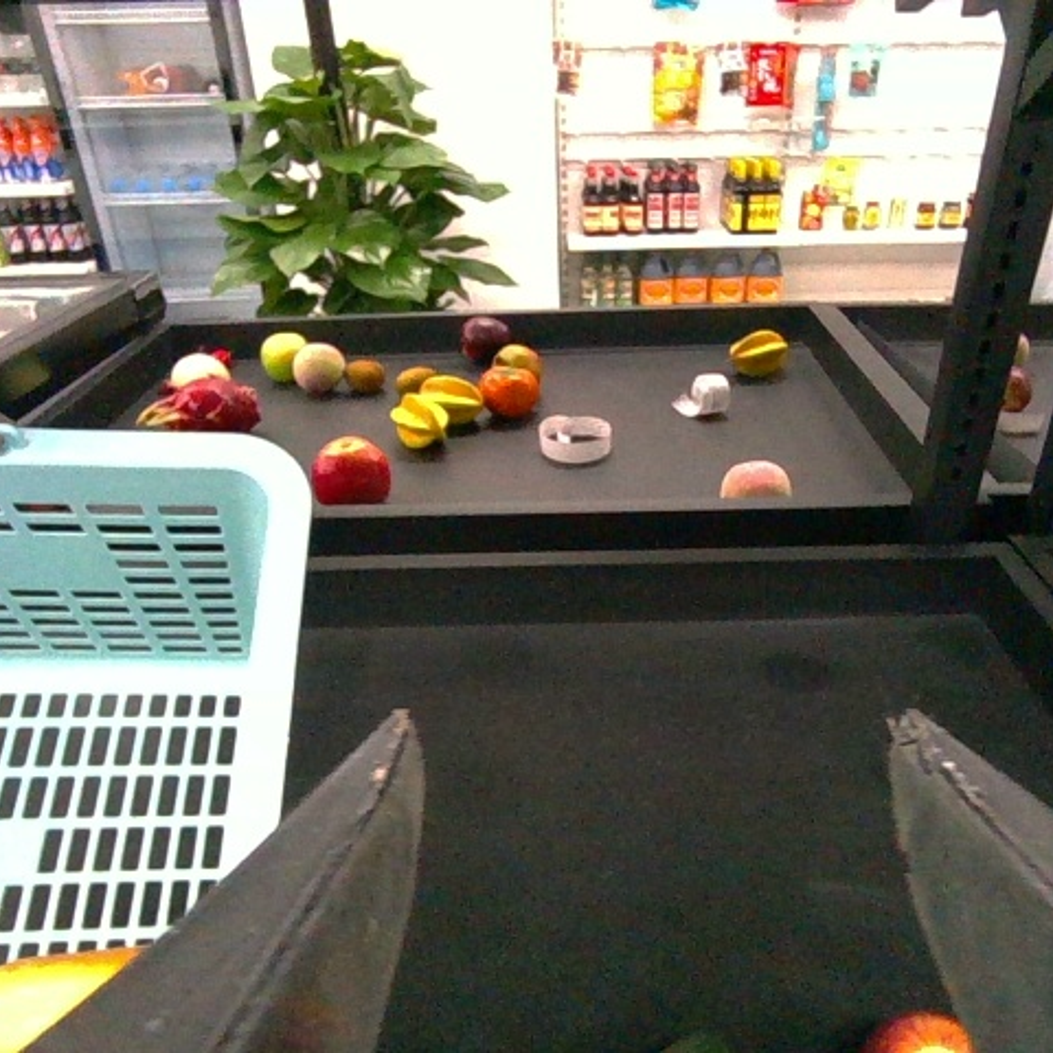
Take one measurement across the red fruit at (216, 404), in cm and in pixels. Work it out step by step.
Real size ~ 13.7 cm
Edges: (152, 404), (257, 404)
Size in pixels = 257 - 152 = 105 px
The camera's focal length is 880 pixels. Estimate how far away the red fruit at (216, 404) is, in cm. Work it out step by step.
Depth = focal length * real size / size in pixels = 880 * 13.7 / 105 = 114.8 cm
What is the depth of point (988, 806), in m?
0.080
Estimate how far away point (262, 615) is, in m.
0.334
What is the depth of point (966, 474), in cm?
87.9
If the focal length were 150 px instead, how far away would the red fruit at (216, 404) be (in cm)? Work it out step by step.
Depth = focal length * real size / size in pixels = 150 * 13.7 / 105 = 19.6 cm
